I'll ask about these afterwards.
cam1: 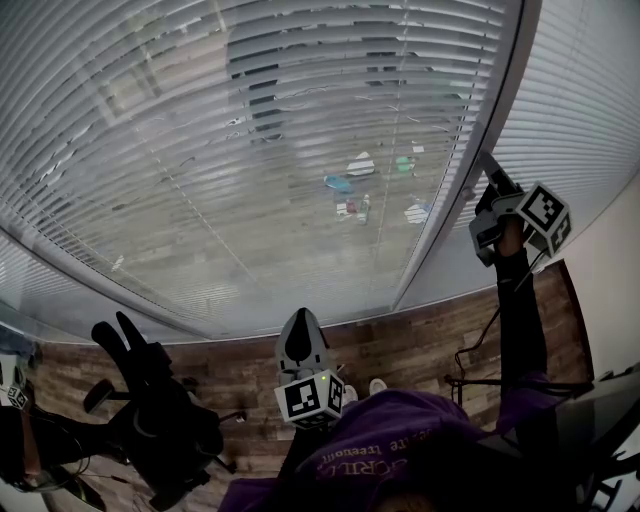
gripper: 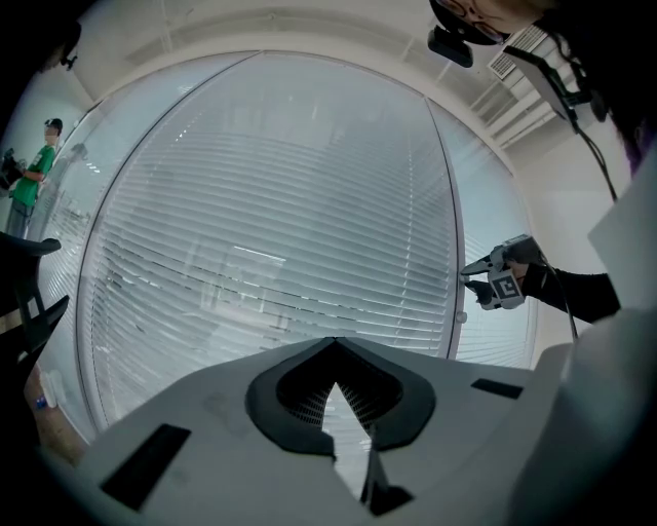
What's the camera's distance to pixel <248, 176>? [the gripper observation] 26.9 cm
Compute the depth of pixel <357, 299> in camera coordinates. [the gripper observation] 27.5 cm
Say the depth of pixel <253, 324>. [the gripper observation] 22.8 cm
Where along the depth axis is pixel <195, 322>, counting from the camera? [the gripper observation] 20.3 cm
